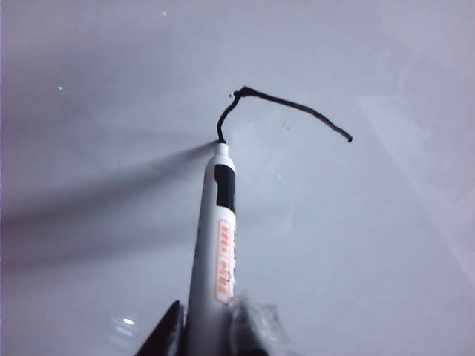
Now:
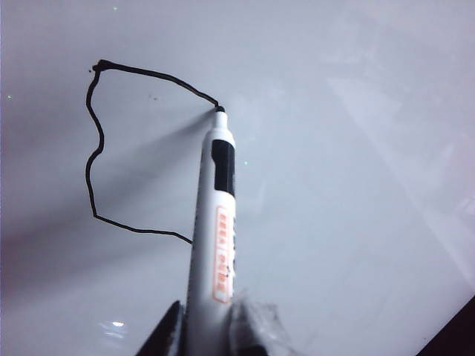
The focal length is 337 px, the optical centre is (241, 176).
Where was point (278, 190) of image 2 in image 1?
[391, 230]
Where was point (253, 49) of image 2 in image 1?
[404, 90]
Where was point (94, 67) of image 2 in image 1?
[234, 92]
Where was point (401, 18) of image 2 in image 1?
out of view
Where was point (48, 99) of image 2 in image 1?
[179, 116]
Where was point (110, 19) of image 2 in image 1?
[263, 48]
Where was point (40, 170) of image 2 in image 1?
[150, 182]
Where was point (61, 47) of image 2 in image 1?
[206, 69]
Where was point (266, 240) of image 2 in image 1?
[364, 276]
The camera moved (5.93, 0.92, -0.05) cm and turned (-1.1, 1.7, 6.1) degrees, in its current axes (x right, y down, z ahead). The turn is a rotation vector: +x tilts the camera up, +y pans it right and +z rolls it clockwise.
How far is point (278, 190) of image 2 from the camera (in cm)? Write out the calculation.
Same point in image 1: (391, 230)
Lens distortion: small
Without the rotation = (391, 230) rotated by (1.1, -1.7, -6.1) degrees = (383, 207)
Parallax in x = 383 - 278 = 105 px
Pixels from centre = 383 - 241 = 142 px
Depth = (focal length * move right - pixels from centre * move ahead) / parallax = (337 * 5.93 - 142 * (-0.05)) / 105 = (1998.41 - (-7.1)) / 105 = 2005.51 / 105 = 19.1 cm
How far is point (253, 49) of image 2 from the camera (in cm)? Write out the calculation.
Same point in image 1: (404, 90)
Lens distortion: small
Without the rotation = (404, 90) rotated by (1.1, -1.7, -6.1) degrees = (382, 68)
Parallax in x = 382 - 253 = 129 px
Pixels from centre = 382 - 241 = 141 px
Depth = (focal length * move right - pixels from centre * move ahead) / parallax = (337 * 5.93 - 141 * (-0.05)) / 129 = (1998.41 - (-7.05)) / 129 = 2005.46 / 129 = 15.5 cm
